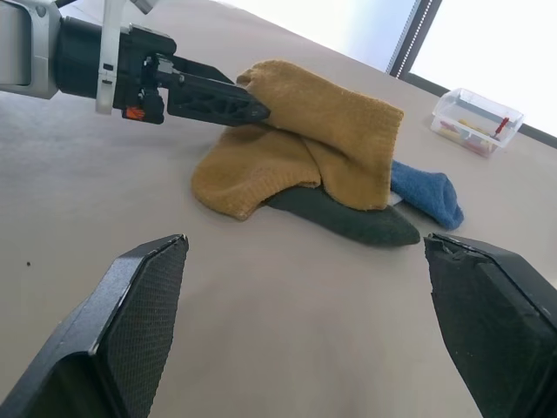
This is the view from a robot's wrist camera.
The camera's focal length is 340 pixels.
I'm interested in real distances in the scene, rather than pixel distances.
[request] I'd like to know the distance between the point at 150,178 and the point at 231,326. No need to be exact.
[reply] 0.13 m
[request] I'd like to know the distance between the point at 278,158 and the point at 406,70. No need to be exact.
[reply] 0.66 m
[request] I'd like to know the distance between the point at 473,228 and the point at 152,389. No need to be exact.
[reply] 0.30 m
[request] Camera distance of the point at 475,275? No need to be exact.
[reply] 0.07 m
